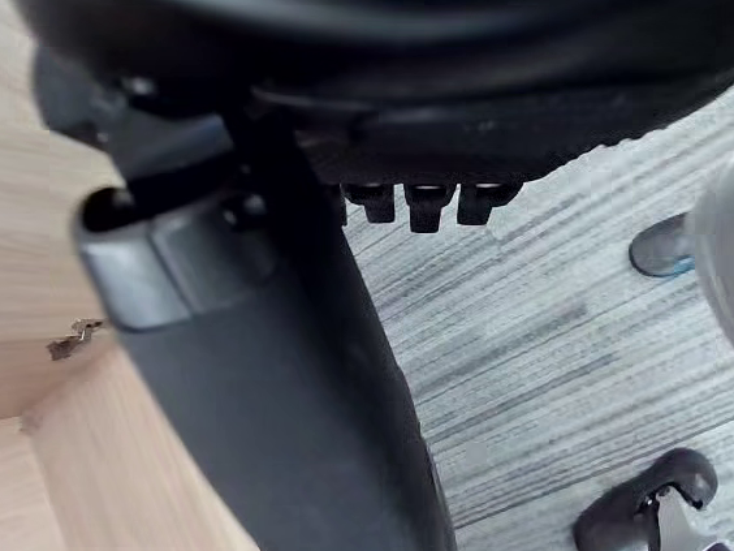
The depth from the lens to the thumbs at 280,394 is 0.051 metres.
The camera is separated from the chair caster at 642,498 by 0.444 metres.
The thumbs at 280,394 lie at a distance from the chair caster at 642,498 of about 0.575 metres.
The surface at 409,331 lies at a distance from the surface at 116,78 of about 0.583 metres.
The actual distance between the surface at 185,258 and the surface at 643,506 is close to 0.590 metres.
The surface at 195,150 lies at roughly 0.047 metres from the camera.
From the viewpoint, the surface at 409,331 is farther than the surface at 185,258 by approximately 0.566 metres.
